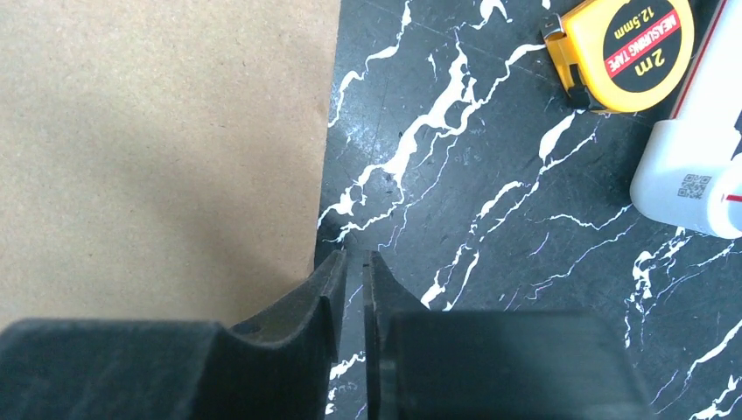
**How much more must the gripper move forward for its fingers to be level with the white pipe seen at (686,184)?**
~34 millimetres

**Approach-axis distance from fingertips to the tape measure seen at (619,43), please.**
~77 millimetres

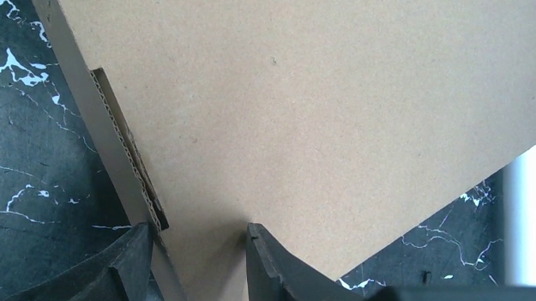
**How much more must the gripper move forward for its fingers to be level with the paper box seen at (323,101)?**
~46 millimetres

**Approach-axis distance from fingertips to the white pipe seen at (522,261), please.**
~63 millimetres

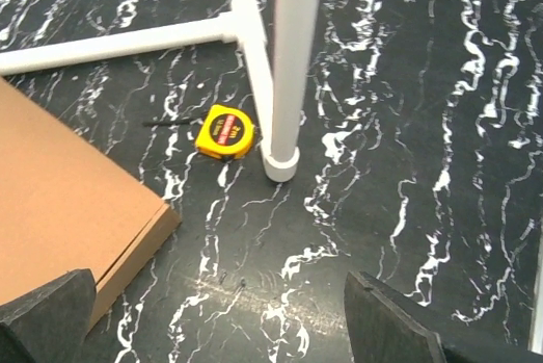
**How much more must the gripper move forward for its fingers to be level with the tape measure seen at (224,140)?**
~308 millimetres

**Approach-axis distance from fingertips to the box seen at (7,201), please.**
~220 millimetres

